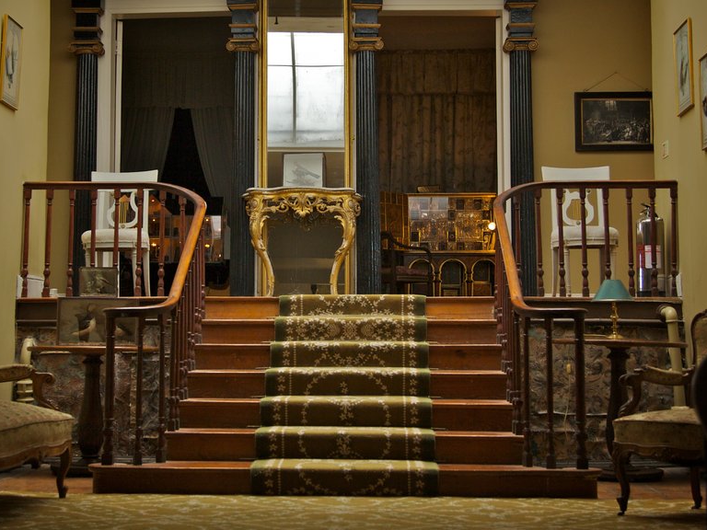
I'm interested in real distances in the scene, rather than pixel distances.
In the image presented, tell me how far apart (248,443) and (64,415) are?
1.03m

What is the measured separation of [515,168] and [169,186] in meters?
3.58

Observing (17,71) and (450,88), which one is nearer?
(17,71)

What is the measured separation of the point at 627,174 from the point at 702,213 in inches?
107

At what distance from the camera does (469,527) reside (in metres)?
4.18

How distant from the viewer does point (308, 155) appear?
8.94 m

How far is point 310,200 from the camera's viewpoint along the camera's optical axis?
8401 millimetres

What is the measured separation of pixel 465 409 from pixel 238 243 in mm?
3747

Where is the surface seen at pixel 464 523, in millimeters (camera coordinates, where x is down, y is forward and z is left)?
(1115, 4299, -479)

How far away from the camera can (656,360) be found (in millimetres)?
6988

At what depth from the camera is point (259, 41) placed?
919 cm

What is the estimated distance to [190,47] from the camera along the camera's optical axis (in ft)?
40.0

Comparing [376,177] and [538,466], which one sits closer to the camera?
[538,466]

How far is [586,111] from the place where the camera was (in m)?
9.26

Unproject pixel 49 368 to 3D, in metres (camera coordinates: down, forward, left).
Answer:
(0.72, 6.87, 2.11)

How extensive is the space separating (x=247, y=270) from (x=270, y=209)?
80 cm

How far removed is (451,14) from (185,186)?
165 inches

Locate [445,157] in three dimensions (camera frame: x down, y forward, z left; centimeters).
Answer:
(-146, 1357, -125)

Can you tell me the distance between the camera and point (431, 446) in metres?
5.43

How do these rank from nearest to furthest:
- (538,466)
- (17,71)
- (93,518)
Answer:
(93,518) → (538,466) → (17,71)

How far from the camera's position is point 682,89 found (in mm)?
7023

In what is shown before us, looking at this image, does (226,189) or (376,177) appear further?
(226,189)

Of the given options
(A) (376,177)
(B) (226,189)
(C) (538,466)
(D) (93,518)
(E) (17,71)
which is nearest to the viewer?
(D) (93,518)
